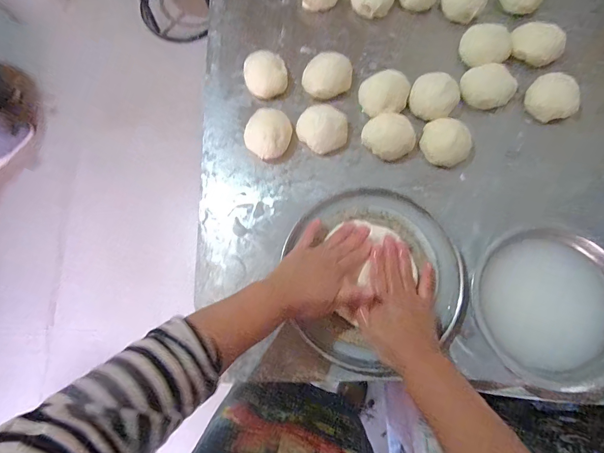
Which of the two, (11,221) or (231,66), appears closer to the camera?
(231,66)

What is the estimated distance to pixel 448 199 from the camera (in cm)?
51.7

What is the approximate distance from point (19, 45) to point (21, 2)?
0.200 meters

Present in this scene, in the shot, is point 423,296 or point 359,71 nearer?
point 423,296

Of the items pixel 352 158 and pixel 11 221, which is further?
pixel 11 221

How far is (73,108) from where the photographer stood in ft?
5.692

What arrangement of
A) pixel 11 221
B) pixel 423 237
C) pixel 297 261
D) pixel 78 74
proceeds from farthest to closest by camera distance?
pixel 78 74 > pixel 11 221 > pixel 423 237 > pixel 297 261

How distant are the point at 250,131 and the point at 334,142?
12.5cm

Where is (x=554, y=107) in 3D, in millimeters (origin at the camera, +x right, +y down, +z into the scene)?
(369, -174, 522)

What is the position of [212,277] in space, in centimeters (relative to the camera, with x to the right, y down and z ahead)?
(-12.7, 7.2, 50.3)

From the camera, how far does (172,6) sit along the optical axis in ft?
5.160

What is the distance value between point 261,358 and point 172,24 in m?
1.624

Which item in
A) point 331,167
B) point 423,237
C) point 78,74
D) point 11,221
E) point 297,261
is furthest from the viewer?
point 78,74

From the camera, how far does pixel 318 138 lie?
1.688ft

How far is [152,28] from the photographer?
1573 mm

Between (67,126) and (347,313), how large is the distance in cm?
164.2

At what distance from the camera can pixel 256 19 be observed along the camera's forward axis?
0.601 metres

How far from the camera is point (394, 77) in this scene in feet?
1.746

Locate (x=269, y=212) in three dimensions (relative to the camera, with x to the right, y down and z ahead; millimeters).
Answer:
(-48, -20, 523)

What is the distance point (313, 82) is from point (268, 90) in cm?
7.1

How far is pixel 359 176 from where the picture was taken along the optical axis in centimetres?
54.4

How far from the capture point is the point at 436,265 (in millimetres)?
482

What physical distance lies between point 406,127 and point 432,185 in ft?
0.308
